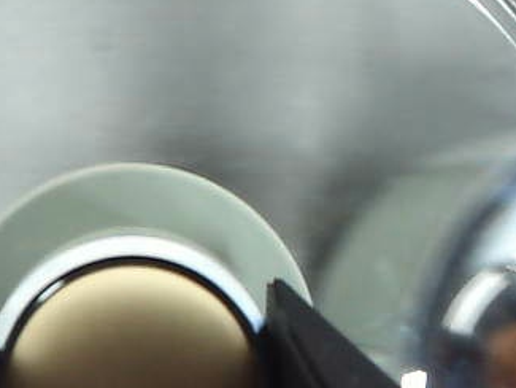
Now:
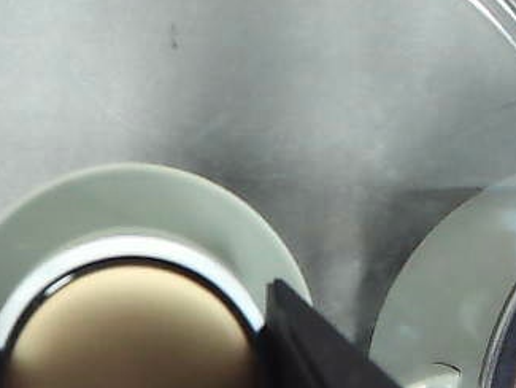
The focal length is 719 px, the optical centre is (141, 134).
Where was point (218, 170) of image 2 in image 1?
hidden
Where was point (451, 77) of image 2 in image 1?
[372, 57]
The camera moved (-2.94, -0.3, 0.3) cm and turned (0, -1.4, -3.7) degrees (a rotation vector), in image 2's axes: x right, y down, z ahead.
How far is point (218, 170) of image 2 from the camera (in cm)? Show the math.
Match in image 1: hidden, so can't triangulate
Estimated depth: about 40.6 cm
